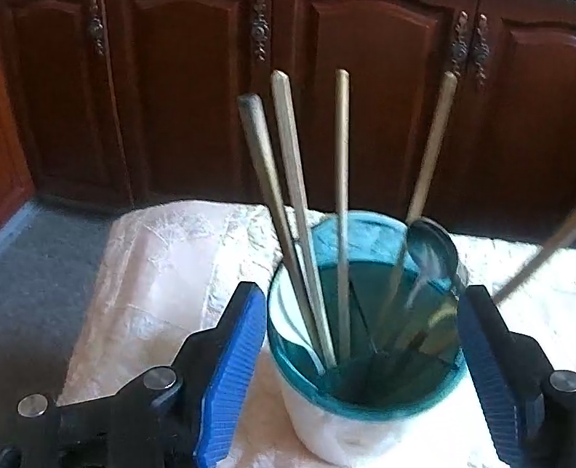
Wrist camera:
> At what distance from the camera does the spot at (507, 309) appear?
35.5 centimetres.
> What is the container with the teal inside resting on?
It is resting on a pale cloth cover.
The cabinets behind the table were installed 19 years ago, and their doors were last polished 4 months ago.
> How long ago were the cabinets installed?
The cabinets were installed 19 years ago.
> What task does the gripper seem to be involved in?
It seems to be putting a utensil into a holder or taking one out.
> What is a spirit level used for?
A spirit level is used to check whether a surface is perfectly horizontal or vertical.
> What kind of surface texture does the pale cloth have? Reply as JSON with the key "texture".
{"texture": "quilted"}
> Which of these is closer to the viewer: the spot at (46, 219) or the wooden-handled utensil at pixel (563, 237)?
The wooden-handled utensil at pixel (563, 237).
